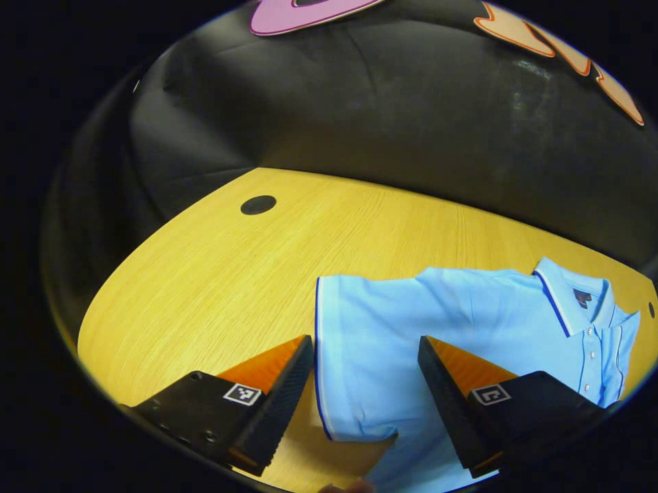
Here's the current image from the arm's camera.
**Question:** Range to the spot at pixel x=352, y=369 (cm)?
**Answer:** About 12.6 cm

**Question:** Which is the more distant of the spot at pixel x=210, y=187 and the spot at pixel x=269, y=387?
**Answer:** The spot at pixel x=210, y=187

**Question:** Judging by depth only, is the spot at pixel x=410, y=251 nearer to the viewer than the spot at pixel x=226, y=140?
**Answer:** Yes

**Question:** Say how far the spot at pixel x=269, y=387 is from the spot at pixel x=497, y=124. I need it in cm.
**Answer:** About 34.1 cm

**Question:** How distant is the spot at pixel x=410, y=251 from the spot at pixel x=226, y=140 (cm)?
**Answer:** About 41.3 cm

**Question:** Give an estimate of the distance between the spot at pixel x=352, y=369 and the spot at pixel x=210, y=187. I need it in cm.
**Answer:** About 48.5 cm

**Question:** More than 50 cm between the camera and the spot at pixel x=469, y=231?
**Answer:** No

